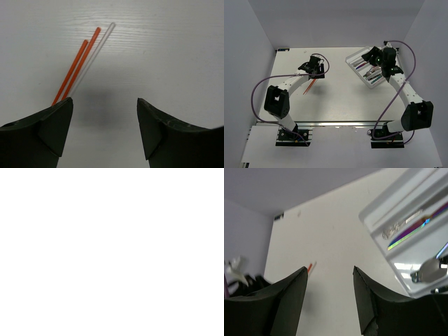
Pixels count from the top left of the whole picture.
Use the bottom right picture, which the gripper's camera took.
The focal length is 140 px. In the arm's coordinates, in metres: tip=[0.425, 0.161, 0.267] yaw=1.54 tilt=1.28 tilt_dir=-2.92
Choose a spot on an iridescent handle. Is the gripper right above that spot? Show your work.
Iridescent handle: pixel (407, 234)
Going straight down, the gripper lands at: (397, 284)
Offset right in the image ≈ 0.041 m
Offset up in the image ≈ 0.119 m
Image right, in the arm's axes = (cos(yaw), sin(yaw)) = (cos(1.54), sin(1.54)) = (0.031, 1.000)
Image up, in the arm's axes = (-sin(yaw), cos(yaw)) = (-1.000, 0.031)
Move = offset right × image right + offset up × image up = 0.041 × (0.031, 1.000) + 0.119 × (-1.000, 0.031) = (-0.118, 0.045) m
New position = tip + move = (0.425, 0.161) + (-0.118, 0.045) = (0.307, 0.206) m
Distance to move = √((-0.118)² + 0.045²) = 0.126 m
Lined up (within 0.02 m)? 0.126 ≥ 0.02, so no
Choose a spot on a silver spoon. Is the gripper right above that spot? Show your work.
Silver spoon: pixel (430, 267)
Going straight down, the gripper lands at: (397, 284)
Offset right in the image ≈ 0.076 m
Offset up in the image ≈ 0.028 m
Image right, in the arm's axes = (cos(yaw), sin(yaw)) = (cos(1.54), sin(1.54)) = (0.031, 1.000)
Image up, in the arm's axes = (-sin(yaw), cos(yaw)) = (-1.000, 0.031)
Move = offset right × image right + offset up × image up = 0.076 × (0.031, 1.000) + 0.028 × (-1.000, 0.031) = (-0.026, 0.077) m
New position = tip + move = (0.425, 0.161) + (-0.026, 0.077) = (0.399, 0.238) m
Distance to move = √((-0.026)² + 0.077²) = 0.081 m
Lined up (within 0.02 m)? 0.081 ≥ 0.02, so no
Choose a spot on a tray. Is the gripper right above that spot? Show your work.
Tray: pixel (374, 220)
Going straight down, the gripper lands at: (397, 284)
Offset right in the image ≈ -0.042 m
Offset up in the image ≈ 0.191 m
Image right, in the arm's axes = (cos(yaw), sin(yaw)) = (cos(1.54), sin(1.54)) = (0.031, 1.000)
Image up, in the arm's axes = (-sin(yaw), cos(yaw)) = (-1.000, 0.031)
Move = offset right × image right + offset up × image up = -0.042 × (0.031, 1.000) + 0.191 × (-1.000, 0.031) = (-0.192, -0.036) m
New position = tip + move = (0.425, 0.161) + (-0.192, -0.036) = (0.233, 0.125) m
Distance to move = √((-0.192)² + (-0.036)²) = 0.195 m
Lined up (within 0.02 m)? 0.195 ≥ 0.02, so no
